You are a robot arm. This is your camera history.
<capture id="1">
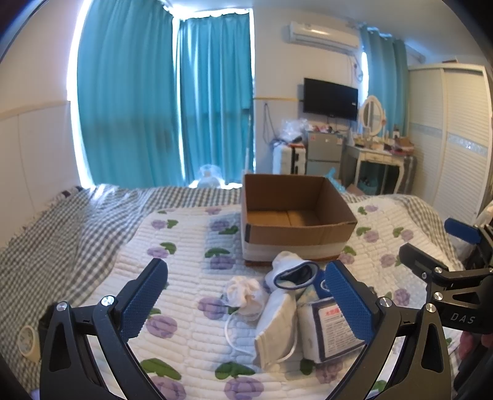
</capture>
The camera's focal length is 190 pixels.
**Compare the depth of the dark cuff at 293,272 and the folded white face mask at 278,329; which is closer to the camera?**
the folded white face mask

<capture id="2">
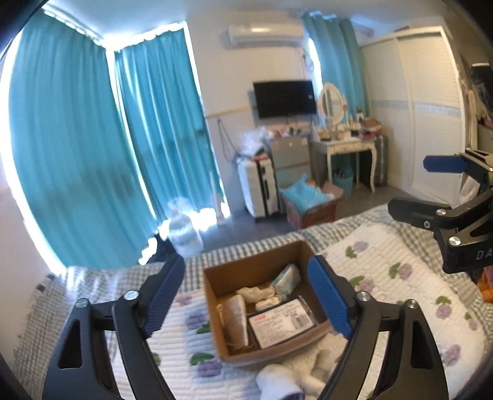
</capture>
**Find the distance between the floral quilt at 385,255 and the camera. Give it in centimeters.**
~37.3 cm

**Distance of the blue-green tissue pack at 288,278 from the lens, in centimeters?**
~37.4 cm

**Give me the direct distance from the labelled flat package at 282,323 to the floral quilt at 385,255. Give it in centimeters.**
~31.4 cm

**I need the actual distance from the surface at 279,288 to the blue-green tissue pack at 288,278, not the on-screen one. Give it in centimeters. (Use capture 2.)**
~3.0 cm

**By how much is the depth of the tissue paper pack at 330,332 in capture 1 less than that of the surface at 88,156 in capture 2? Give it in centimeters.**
87.0 cm

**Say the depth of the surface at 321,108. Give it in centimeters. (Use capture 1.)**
~183.2 cm

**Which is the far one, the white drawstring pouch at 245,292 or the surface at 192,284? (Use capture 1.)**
the surface at 192,284

